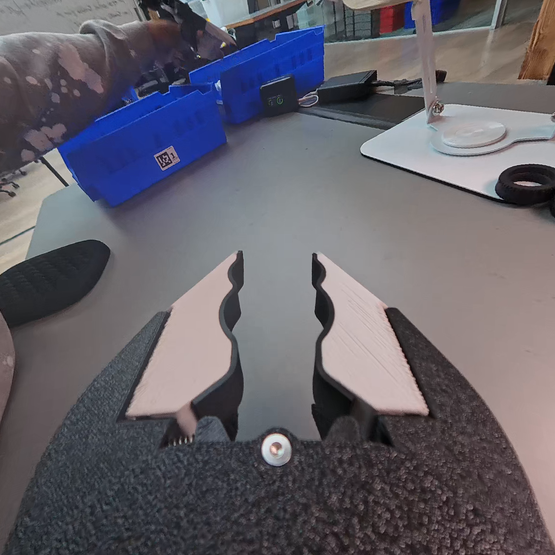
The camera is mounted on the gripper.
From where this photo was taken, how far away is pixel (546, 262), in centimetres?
19.0 centimetres from the camera.
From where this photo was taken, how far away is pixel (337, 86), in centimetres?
52.6 centimetres from the camera.
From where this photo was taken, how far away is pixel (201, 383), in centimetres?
6.8 centimetres from the camera.
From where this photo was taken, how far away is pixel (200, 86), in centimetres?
52.1 centimetres from the camera.
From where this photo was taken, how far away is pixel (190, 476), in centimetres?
4.7 centimetres from the camera.
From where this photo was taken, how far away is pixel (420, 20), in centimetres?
27.5 centimetres from the camera.
